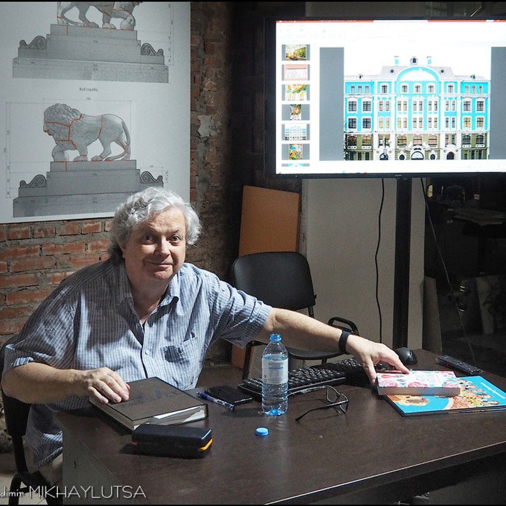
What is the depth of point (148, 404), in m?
1.75
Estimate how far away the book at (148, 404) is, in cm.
176.7
